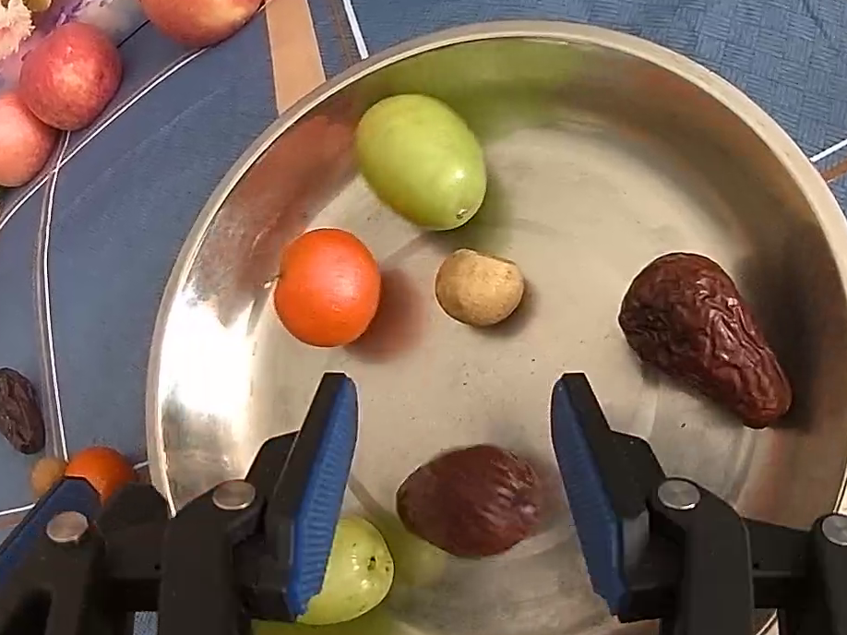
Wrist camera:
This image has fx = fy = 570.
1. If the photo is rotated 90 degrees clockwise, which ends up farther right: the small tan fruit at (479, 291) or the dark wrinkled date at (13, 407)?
The small tan fruit
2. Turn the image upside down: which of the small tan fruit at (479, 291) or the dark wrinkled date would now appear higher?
The dark wrinkled date
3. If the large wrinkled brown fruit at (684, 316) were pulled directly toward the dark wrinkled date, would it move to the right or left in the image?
Left
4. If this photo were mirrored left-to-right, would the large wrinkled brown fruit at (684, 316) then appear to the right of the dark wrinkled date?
No
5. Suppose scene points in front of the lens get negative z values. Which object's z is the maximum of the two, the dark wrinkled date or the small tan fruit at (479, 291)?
The small tan fruit
